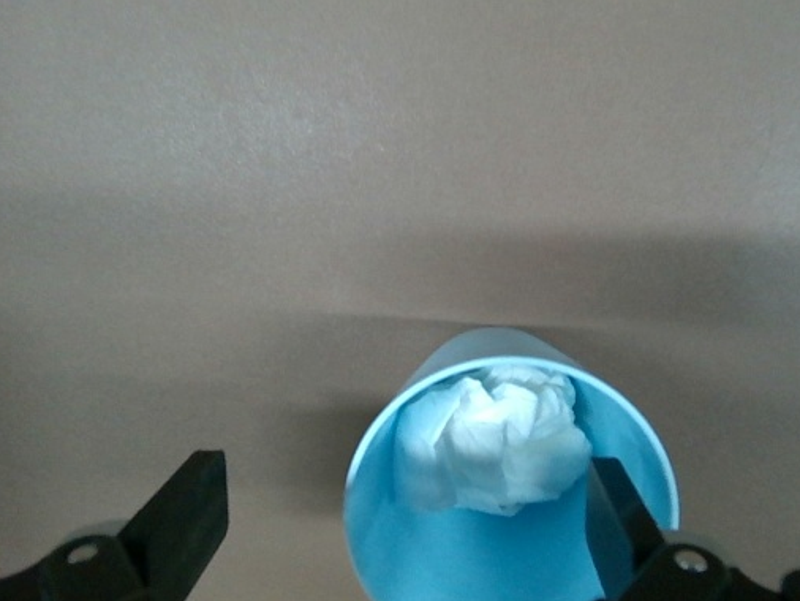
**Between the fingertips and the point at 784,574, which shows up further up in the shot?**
the fingertips

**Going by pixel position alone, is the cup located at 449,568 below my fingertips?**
yes

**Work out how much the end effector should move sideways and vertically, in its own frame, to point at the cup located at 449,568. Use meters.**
right by 0.011 and down by 0.028

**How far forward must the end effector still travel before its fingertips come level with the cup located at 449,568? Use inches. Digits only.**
0.3

